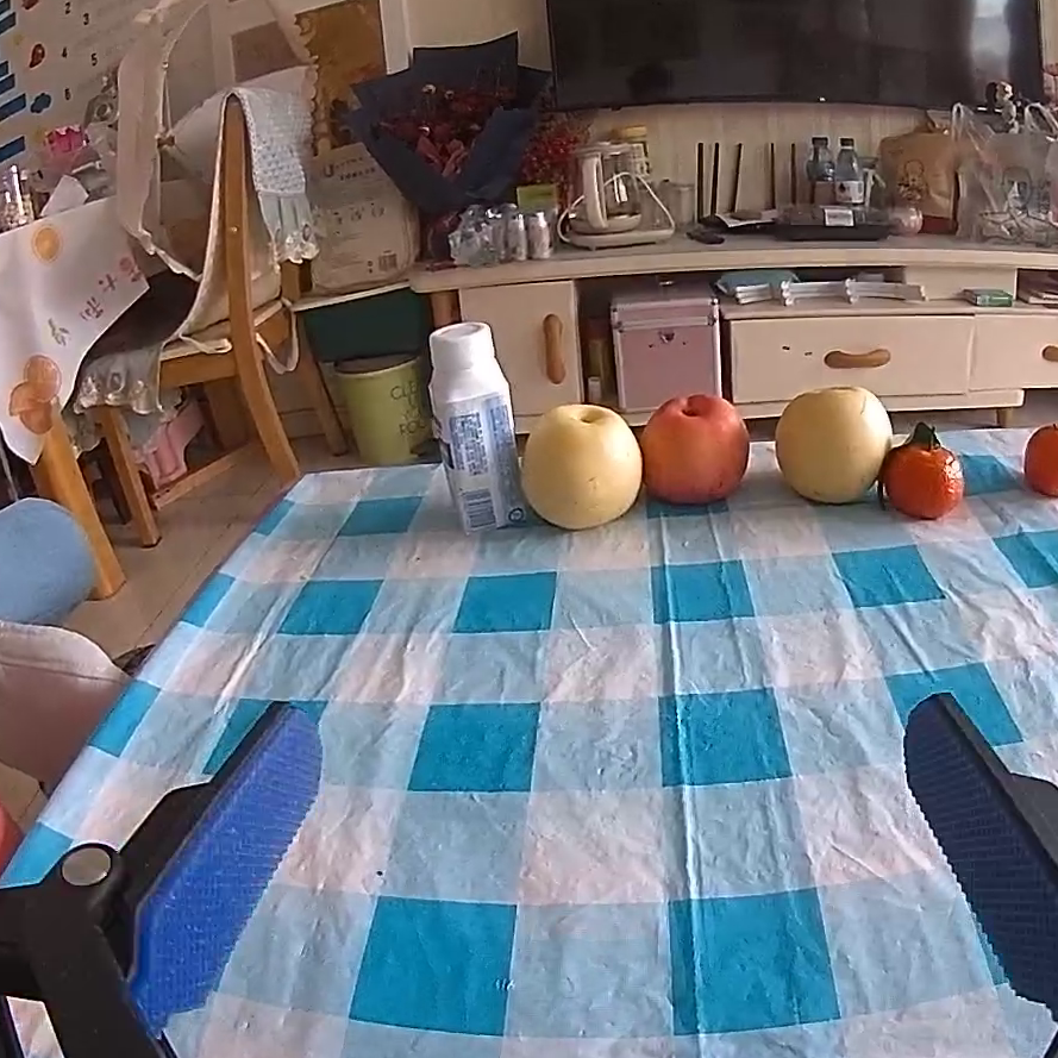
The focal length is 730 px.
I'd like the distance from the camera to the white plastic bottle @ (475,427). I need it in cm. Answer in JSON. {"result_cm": 45.3}
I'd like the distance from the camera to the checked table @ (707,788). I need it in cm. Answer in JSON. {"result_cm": 28.7}
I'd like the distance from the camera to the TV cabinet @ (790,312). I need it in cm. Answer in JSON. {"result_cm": 144.3}
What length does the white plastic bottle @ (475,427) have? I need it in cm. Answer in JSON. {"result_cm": 14.0}
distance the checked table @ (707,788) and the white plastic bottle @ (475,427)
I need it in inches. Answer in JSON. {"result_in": 10.5}
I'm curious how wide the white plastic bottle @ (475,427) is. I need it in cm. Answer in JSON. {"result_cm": 4.8}
